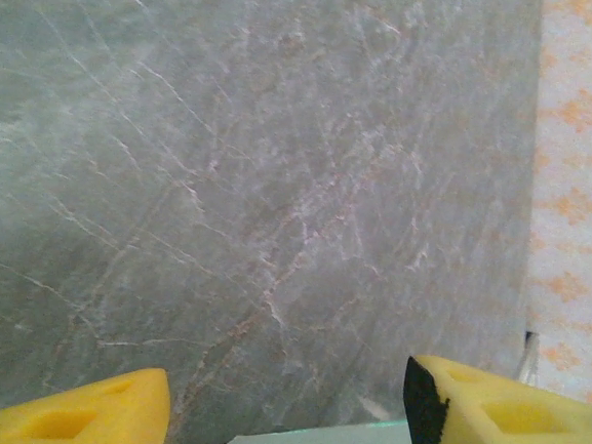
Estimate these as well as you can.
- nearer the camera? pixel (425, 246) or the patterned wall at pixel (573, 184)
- pixel (425, 246)
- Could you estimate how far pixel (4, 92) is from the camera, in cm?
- 9.2 cm
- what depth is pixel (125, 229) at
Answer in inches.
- 4.7 in
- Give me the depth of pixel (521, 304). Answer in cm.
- 58.2 cm
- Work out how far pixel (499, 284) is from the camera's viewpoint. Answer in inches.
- 18.6 in
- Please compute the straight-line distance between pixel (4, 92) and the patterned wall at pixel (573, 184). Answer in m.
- 0.702 m
